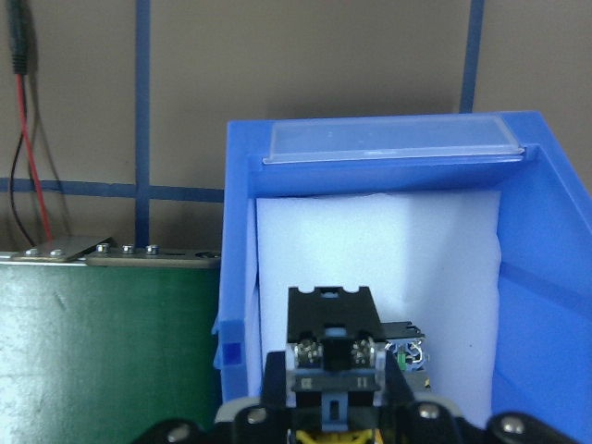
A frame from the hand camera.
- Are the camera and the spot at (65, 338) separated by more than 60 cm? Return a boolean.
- false
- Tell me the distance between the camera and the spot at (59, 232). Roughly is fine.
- around 32 cm
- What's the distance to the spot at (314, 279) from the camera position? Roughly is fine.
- around 30 cm
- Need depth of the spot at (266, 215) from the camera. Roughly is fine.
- around 29 cm
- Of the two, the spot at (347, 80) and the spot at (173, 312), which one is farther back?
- the spot at (347, 80)
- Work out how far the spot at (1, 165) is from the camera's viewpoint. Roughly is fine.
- around 31 cm
